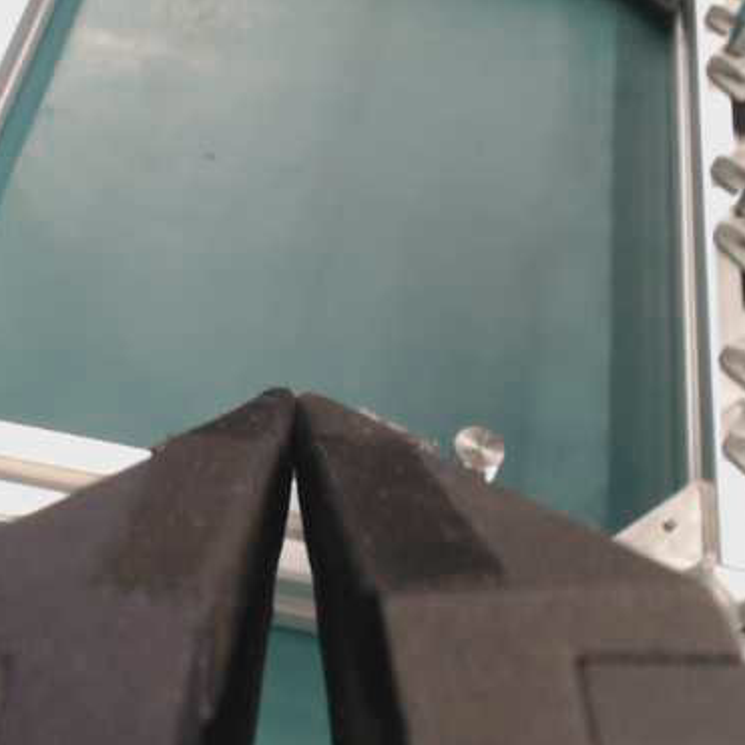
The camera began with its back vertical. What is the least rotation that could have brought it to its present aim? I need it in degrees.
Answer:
52
